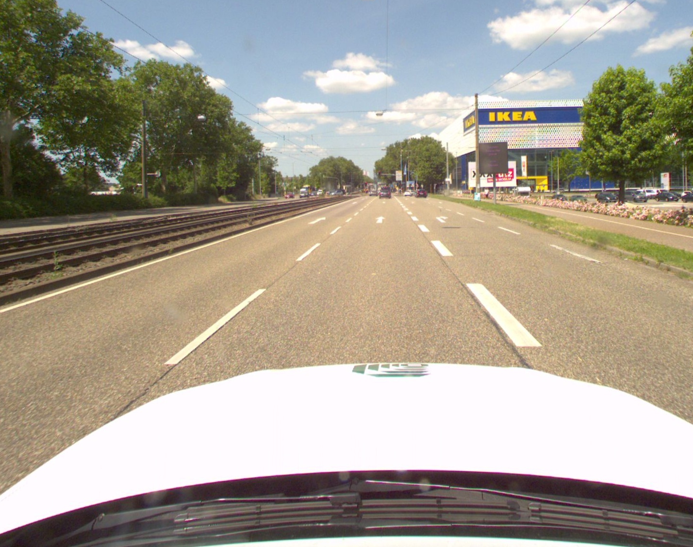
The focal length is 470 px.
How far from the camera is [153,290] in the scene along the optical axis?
764cm

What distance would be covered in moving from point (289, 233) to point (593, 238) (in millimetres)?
9711

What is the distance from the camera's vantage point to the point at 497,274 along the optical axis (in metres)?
7.95

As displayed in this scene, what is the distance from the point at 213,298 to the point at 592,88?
82.6ft

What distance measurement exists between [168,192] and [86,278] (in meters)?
52.2

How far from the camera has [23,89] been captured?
27.1 m

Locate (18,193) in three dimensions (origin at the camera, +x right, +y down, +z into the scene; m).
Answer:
(-22.78, -5.74, 34.17)

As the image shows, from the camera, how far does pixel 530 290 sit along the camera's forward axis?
679 cm

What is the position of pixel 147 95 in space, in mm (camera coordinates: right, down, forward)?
(-21178, -18924, 49315)

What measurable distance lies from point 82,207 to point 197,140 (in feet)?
73.9

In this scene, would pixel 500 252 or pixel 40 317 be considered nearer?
pixel 40 317

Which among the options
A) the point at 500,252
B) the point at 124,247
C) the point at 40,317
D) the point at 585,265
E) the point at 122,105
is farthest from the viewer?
the point at 122,105

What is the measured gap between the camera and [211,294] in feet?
23.5

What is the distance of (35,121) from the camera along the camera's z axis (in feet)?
126

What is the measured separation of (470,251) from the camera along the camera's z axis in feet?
35.9

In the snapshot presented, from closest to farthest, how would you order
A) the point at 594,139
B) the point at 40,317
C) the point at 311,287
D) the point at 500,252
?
the point at 40,317 → the point at 311,287 → the point at 500,252 → the point at 594,139

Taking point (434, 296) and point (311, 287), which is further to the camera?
point (311, 287)

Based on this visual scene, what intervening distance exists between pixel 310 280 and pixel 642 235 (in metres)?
10.4

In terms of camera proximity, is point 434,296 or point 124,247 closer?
point 434,296

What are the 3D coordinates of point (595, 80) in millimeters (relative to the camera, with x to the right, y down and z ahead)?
(14275, -10752, 24140)

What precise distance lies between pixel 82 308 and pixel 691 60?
17113mm

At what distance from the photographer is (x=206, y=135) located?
214 ft

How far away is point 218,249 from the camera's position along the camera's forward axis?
500 inches
